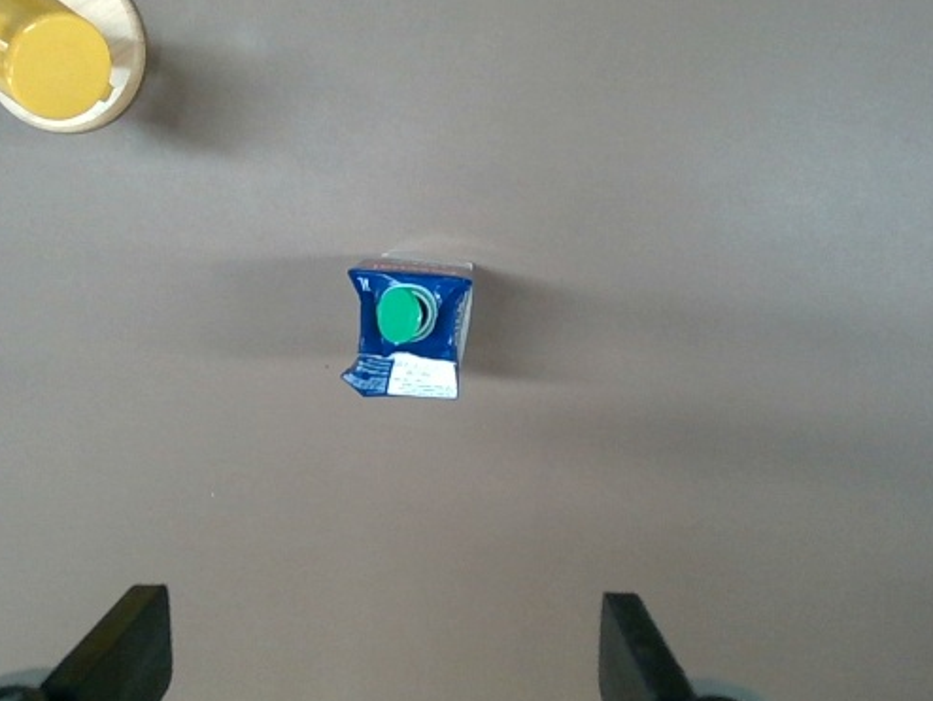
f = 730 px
Prompt: Euclidean distance, fingertips → the carton at 410,329?
Response: 0.247 meters away.

